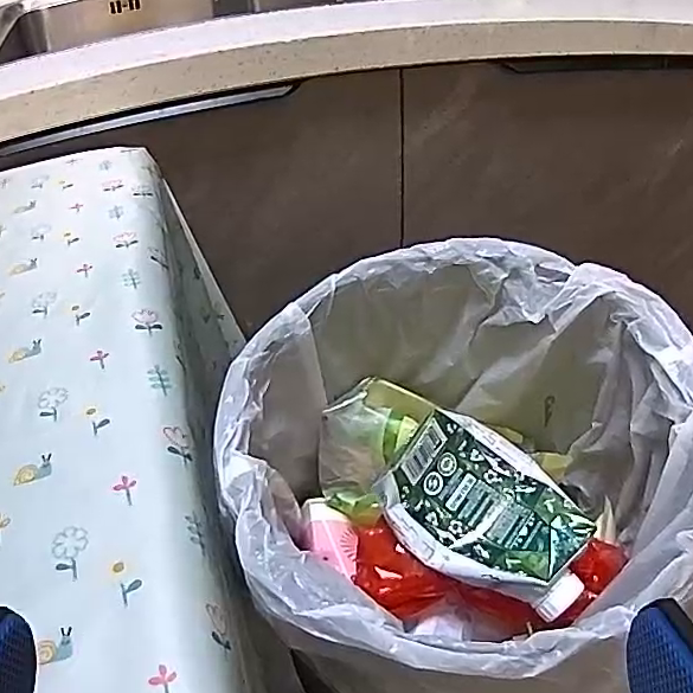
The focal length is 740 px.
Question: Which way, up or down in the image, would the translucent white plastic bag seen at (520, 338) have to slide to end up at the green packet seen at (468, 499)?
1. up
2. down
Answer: 2

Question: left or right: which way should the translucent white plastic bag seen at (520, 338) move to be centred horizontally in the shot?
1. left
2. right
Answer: 1

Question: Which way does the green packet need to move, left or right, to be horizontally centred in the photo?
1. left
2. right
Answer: 1

